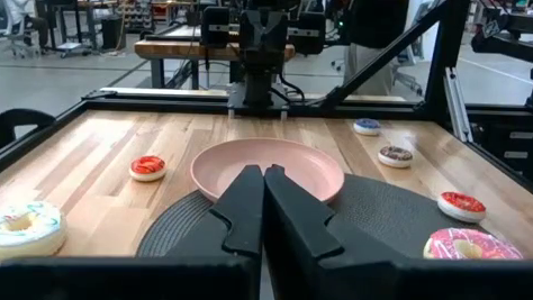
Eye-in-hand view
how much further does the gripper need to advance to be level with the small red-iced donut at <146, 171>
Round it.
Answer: 34 cm
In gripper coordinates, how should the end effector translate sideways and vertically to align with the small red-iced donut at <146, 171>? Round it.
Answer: left by 13 cm, then down by 17 cm
